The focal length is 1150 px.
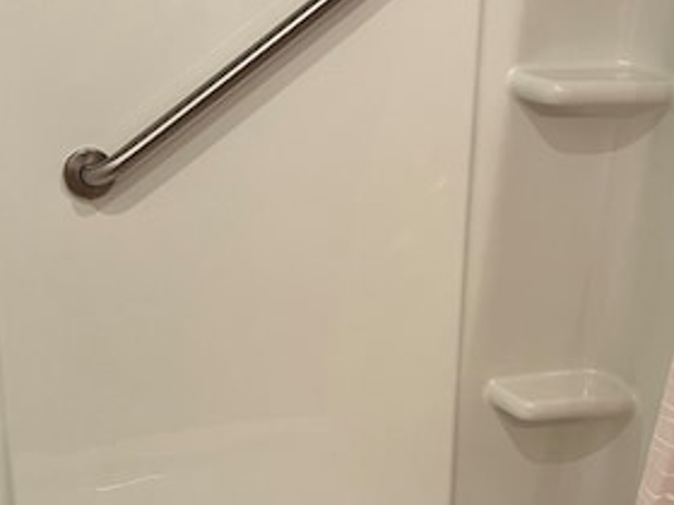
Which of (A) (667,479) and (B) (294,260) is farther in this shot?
(B) (294,260)

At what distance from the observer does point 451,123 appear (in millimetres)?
1729

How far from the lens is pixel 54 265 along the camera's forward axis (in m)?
1.60

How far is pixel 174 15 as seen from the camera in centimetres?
157

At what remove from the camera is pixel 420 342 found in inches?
71.3

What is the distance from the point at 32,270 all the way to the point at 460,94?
0.67 m

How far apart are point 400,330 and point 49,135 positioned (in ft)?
1.99

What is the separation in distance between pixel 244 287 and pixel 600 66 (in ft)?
2.12

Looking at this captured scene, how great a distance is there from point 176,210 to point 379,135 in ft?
1.03

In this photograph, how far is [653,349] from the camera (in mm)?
1858

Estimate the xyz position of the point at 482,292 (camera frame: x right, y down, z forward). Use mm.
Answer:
(232, 64, 1825)

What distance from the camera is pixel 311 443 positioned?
180 cm

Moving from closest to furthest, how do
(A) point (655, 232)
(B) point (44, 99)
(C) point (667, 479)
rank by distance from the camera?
(C) point (667, 479) < (B) point (44, 99) < (A) point (655, 232)

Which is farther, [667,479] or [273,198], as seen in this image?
[273,198]

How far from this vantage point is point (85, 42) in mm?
1540

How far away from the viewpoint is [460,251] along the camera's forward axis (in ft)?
5.87

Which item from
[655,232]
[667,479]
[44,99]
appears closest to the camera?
[667,479]

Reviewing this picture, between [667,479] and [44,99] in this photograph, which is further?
[44,99]

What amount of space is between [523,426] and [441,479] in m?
0.16

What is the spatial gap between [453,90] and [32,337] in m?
0.70

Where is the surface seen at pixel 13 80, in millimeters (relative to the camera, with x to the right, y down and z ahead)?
(-419, -221, 1522)

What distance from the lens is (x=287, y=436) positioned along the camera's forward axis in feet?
5.85

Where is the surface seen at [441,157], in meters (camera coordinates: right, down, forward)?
(0.16, -0.14, 1.74)
